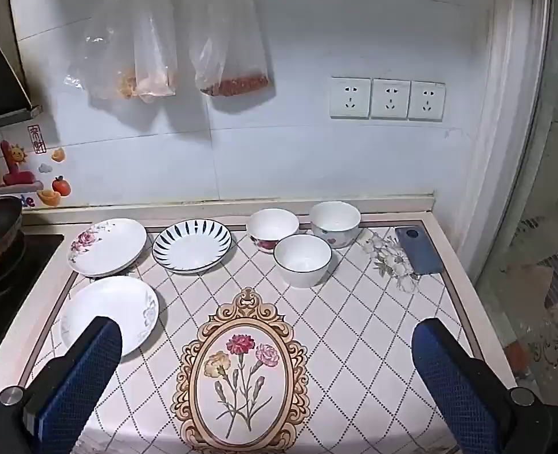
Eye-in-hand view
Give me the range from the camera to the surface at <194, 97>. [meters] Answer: 0.701 meters.
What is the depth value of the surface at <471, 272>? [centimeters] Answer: 80.4 centimeters.
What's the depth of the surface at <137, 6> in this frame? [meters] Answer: 0.514 meters.
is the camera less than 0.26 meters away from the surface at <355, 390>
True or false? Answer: False.
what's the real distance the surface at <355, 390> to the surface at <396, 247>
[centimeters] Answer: 36.9 centimeters.
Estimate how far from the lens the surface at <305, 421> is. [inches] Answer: 18.3 inches.
